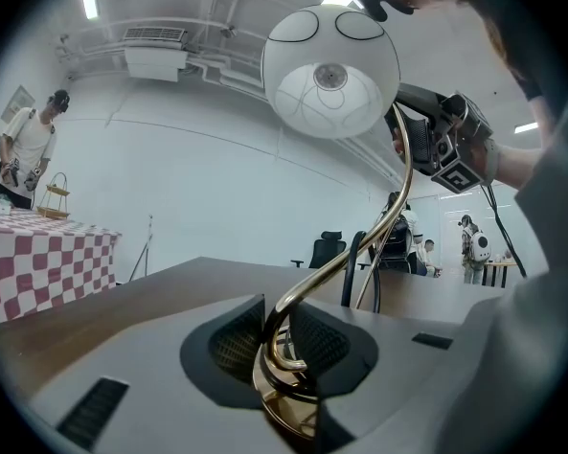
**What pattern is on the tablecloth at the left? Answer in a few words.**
Red and white checks

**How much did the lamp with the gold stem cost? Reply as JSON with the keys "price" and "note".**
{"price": null, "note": "The photo does not show what the lamp cost, so I can't tell."}

**How far does the spot at (330, 248) lie from the point of view of this shot in centimeters? Just the number.**
234

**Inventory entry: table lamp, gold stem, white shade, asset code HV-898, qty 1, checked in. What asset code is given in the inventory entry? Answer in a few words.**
HV-898

**Depth reading at pixel (239, 107) in centimeters? Just the number.**
179

**From the camera's point of view, which is nearer: pixel (167, 296) or pixel (186, 105)?**
pixel (167, 296)

**What is the depth value of pixel (180, 212) in centimeters? Just the number.**
149

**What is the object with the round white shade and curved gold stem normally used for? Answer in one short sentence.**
It is a lamp, normally used to give light.

